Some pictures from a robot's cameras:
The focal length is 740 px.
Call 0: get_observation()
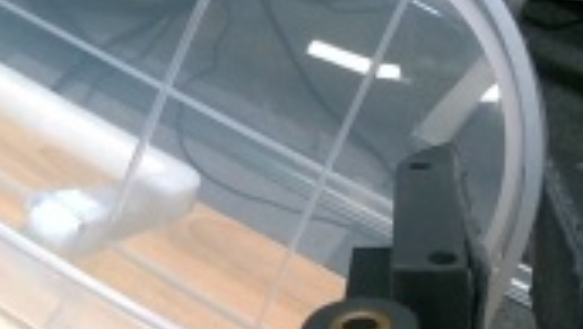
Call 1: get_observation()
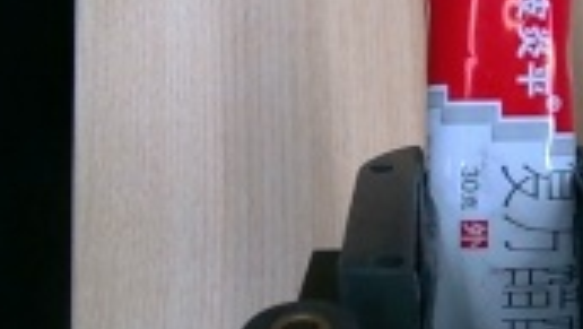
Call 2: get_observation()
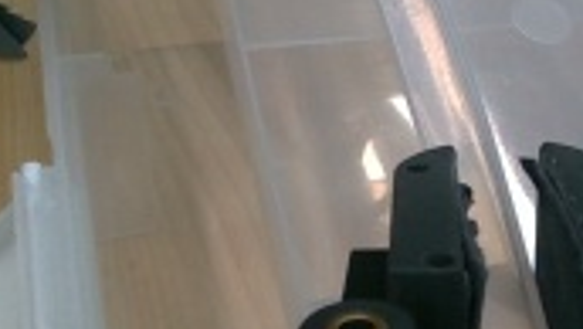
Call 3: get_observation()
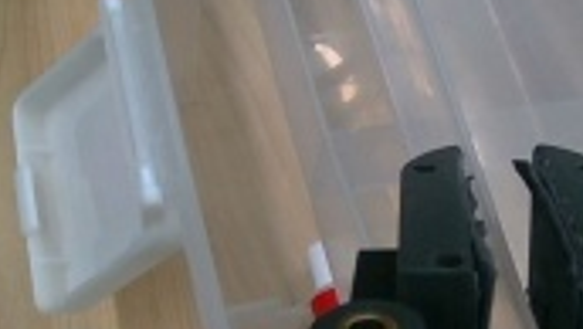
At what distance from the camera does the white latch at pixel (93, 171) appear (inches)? 8.3 inches.
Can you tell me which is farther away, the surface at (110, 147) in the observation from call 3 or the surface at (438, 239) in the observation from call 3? The surface at (110, 147) in the observation from call 3.
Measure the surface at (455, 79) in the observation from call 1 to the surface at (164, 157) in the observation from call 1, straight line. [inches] 4.1 inches.
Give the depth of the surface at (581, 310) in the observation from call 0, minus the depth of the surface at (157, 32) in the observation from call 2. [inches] -10.9 inches.
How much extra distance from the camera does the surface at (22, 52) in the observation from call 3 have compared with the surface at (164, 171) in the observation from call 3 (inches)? 5.1 inches.
